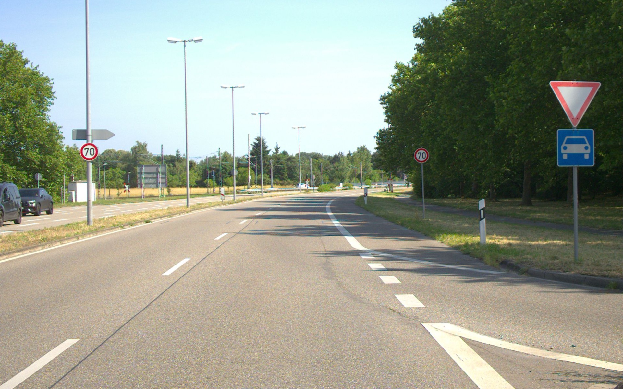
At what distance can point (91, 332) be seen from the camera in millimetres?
11380

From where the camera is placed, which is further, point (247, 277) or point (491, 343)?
point (247, 277)

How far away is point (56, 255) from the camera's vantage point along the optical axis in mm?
23371

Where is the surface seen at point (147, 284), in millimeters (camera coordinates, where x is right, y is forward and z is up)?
(-2426, 16698, -1407)

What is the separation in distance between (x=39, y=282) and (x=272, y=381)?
9.38m

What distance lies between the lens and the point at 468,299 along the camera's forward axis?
14506 mm

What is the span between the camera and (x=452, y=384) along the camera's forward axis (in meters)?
8.40

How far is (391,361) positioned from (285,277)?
8.53 meters

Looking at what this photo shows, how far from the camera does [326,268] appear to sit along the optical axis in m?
19.8

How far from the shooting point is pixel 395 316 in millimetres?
12622

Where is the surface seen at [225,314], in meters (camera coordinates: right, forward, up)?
(-0.97, 12.98, -1.44)

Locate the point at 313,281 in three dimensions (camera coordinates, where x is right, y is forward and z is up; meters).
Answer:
(0.07, 17.27, -1.40)

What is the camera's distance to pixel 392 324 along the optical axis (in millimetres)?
11950

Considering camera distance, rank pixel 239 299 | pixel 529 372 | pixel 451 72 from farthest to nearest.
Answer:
1. pixel 451 72
2. pixel 239 299
3. pixel 529 372

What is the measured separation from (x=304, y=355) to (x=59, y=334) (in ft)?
9.37

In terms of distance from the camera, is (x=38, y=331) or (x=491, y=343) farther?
(x=38, y=331)

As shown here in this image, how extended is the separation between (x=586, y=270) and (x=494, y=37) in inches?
1677

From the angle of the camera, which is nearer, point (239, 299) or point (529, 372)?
point (529, 372)

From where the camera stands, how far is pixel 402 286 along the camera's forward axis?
16.2m

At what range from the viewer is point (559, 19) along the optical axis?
44.7 meters

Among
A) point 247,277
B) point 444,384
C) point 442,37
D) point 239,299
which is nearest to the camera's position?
point 444,384

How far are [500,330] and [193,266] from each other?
9.83 metres

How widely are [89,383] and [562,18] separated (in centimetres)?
3874
